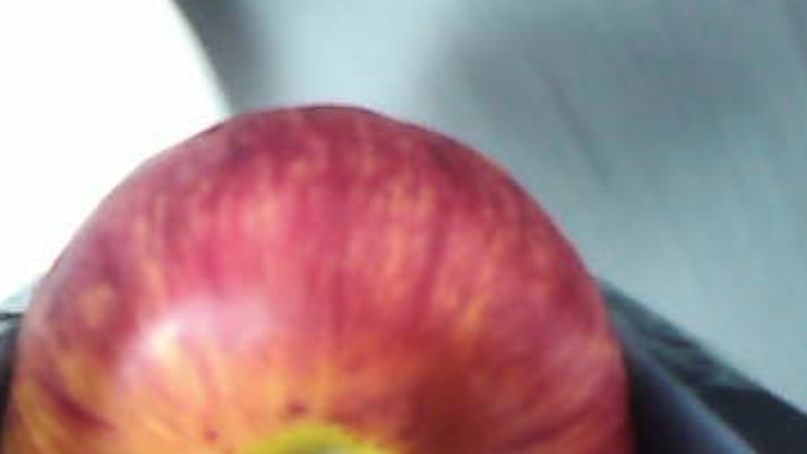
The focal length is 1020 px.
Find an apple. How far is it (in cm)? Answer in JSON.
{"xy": [320, 346], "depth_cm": 9.0}
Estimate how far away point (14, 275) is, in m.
0.239
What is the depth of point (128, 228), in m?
0.098
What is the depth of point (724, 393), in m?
0.101
